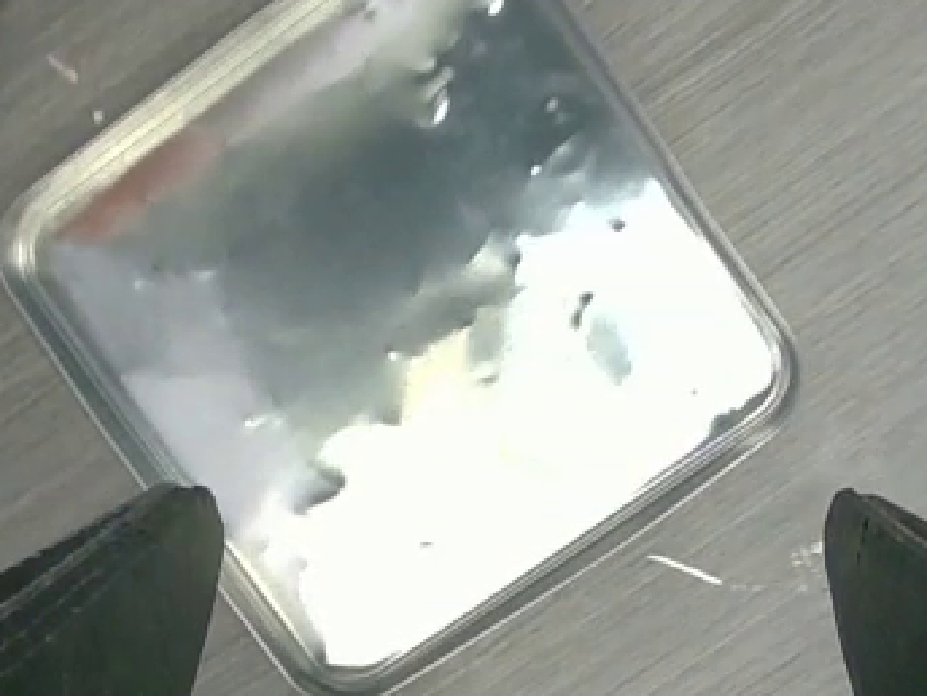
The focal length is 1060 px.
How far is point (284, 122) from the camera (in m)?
0.317
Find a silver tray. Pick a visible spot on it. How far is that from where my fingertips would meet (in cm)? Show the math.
Where the fingertips would meet: at (520, 508), depth ≈ 14.9 cm
Silver tray: at (389, 284), depth ≈ 32.1 cm
Ahead = object depth - fingertip depth = 32.1 - 14.9 = 17.2 cm
Right of the fingertips ≈ -4.4 cm
Down from the fingertips ≈ -4.7 cm
Straight-line distance = √(ahead² + right² + down²) = √(17.2² + (-4.4)² + (-4.7)²) = 18.4 cm
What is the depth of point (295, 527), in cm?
32.9
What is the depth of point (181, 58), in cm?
31.7
